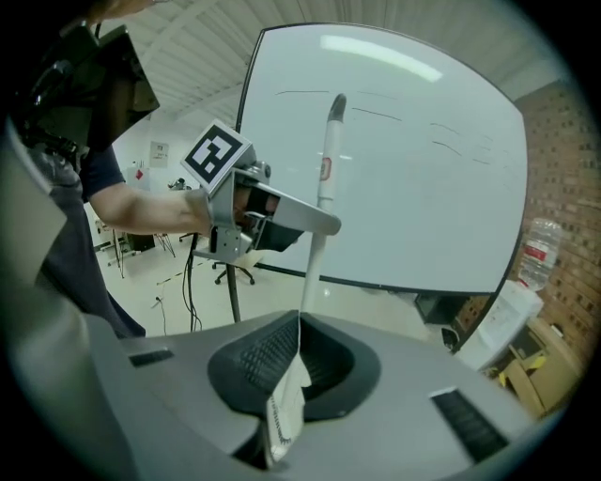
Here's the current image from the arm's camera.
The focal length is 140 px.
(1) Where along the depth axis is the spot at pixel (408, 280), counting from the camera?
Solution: approx. 380 millimeters
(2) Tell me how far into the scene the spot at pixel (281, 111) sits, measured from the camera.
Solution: approx. 315 millimeters
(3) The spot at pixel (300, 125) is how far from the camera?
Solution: approx. 322 millimeters
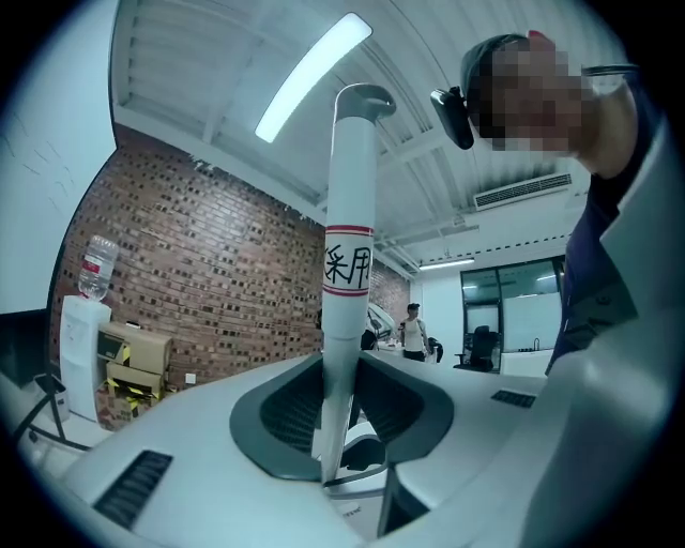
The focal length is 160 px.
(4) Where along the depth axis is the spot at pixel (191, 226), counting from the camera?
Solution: approx. 1135 millimeters
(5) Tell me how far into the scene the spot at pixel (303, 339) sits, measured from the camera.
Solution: approx. 1822 millimeters
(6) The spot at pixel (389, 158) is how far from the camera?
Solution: approx. 1465 millimeters
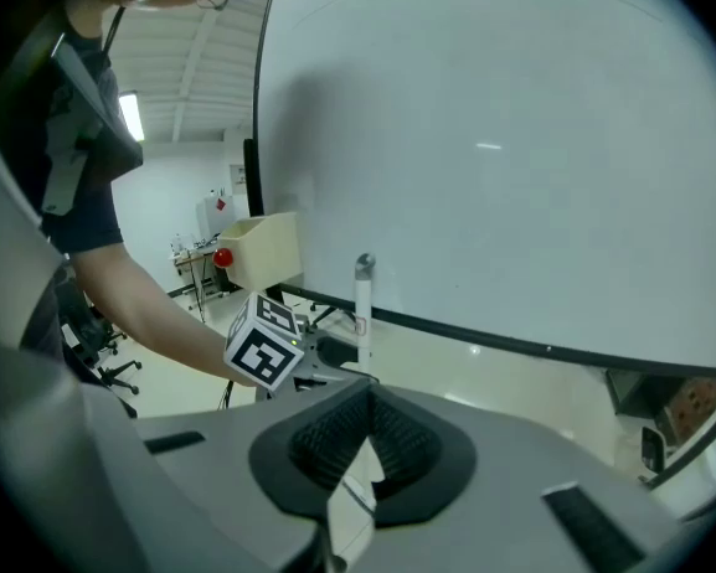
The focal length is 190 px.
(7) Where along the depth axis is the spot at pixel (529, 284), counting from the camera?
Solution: approx. 160 millimeters
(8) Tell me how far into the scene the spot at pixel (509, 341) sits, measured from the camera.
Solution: approx. 193 millimeters
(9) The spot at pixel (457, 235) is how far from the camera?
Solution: approx. 193 millimeters
